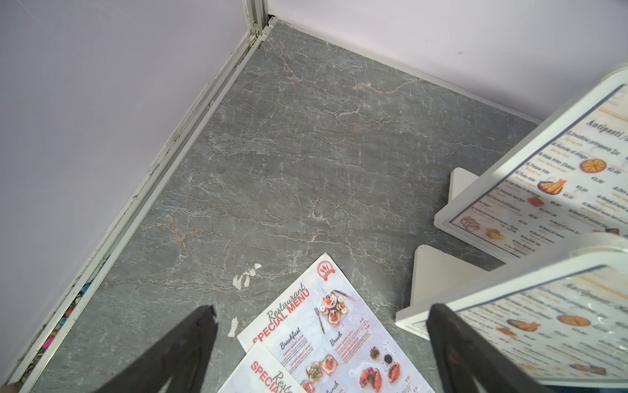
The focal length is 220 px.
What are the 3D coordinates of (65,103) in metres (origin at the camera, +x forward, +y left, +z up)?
(0.229, 0.262, 0.087)

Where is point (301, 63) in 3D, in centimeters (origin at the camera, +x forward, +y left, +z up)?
(41.2, 2.8, 22.8)

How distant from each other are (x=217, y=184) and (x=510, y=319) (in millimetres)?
346

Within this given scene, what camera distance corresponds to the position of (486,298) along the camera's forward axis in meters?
0.167

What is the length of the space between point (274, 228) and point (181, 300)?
0.444ft

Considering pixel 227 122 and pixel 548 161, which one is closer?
pixel 548 161

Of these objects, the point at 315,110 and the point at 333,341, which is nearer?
the point at 333,341

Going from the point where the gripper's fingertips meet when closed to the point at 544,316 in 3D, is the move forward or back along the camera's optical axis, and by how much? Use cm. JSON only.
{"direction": "forward", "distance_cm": 6.3}

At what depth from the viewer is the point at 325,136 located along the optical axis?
36.2 cm

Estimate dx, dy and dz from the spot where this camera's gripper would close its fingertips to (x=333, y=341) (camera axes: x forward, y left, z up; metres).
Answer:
(0.171, -0.020, -0.116)

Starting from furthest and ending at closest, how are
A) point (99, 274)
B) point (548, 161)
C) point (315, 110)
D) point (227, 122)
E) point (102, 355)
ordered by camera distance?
point (315, 110) > point (227, 122) > point (99, 274) > point (102, 355) > point (548, 161)

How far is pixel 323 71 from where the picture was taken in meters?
0.409

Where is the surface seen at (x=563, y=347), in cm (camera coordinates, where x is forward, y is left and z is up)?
(17.5, -19.6, -11.4)

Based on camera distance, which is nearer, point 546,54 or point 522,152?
point 522,152

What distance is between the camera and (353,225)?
0.317 m

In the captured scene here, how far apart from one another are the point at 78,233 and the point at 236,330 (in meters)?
0.236

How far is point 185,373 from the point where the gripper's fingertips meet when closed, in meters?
0.051

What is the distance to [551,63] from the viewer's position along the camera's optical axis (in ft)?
1.205

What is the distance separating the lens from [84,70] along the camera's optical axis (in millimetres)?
235

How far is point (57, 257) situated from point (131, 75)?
0.752 ft

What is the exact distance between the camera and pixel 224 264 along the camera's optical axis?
28.4cm

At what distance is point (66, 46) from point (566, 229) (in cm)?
55.5

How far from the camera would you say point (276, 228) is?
1.000ft

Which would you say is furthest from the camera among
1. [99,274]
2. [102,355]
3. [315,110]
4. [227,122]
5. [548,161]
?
[315,110]

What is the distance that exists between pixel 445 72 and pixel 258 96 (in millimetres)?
364

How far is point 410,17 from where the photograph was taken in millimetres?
389

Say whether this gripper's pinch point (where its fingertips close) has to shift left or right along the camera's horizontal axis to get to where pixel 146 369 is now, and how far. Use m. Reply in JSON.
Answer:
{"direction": "left", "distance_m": 0.048}
